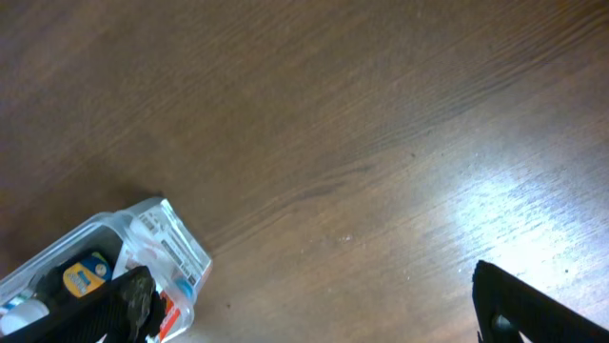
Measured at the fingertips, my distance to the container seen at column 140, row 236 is 23.7cm.
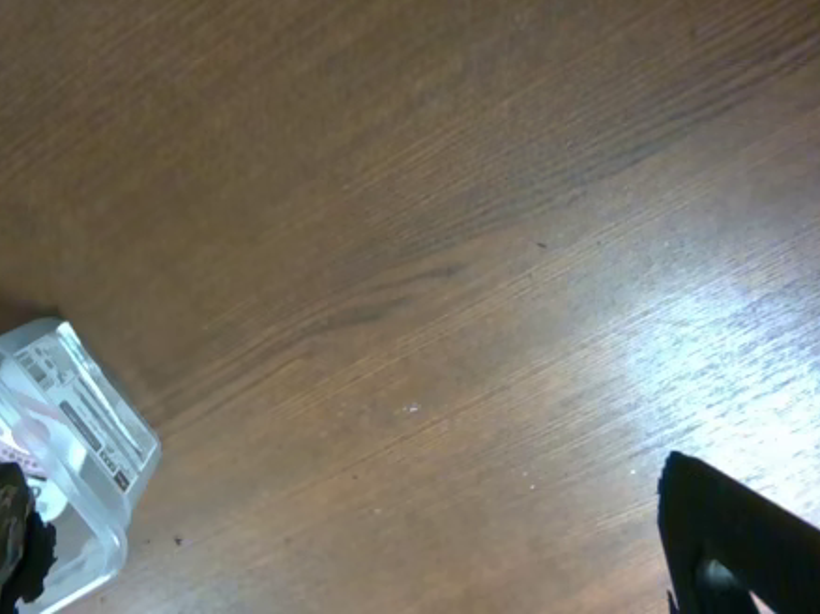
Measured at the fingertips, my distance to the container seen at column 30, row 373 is 25.1cm.
